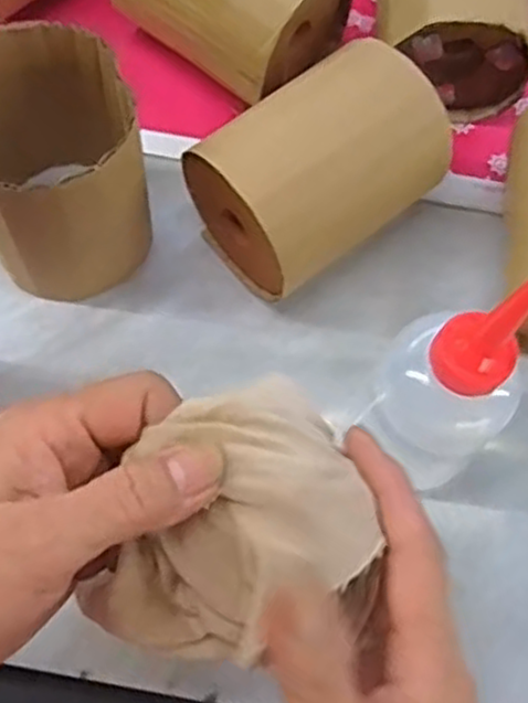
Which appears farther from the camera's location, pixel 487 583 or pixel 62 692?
pixel 62 692

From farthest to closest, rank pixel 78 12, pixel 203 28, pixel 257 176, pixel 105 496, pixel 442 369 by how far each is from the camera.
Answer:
1. pixel 78 12
2. pixel 203 28
3. pixel 257 176
4. pixel 442 369
5. pixel 105 496

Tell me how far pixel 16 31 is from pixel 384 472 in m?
0.245

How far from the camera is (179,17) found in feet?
1.361

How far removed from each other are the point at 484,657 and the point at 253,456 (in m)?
0.191

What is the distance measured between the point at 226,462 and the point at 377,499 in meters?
0.051

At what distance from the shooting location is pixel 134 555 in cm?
25.9

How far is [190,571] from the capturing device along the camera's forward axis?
9.95 inches

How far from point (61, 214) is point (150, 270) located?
0.319 feet

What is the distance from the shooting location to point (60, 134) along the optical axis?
39.0cm

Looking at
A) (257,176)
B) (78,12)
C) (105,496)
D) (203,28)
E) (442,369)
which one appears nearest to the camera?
(105,496)

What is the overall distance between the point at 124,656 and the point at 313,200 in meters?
0.215

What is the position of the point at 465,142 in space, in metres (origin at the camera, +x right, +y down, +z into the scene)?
(0.118, -0.122, 0.466)

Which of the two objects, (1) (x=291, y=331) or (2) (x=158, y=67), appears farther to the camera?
(2) (x=158, y=67)

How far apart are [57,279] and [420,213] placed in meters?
0.201

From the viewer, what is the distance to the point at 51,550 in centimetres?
22.0

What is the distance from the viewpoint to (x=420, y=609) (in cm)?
24.2

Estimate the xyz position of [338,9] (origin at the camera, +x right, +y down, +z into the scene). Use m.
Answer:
(0.042, -0.191, 0.440)

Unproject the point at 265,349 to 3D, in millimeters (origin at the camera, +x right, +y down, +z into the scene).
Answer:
(1, -1, 414)

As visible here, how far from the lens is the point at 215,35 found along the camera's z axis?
0.408 m

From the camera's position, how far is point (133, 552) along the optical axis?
25.8cm

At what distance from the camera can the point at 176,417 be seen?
250 millimetres
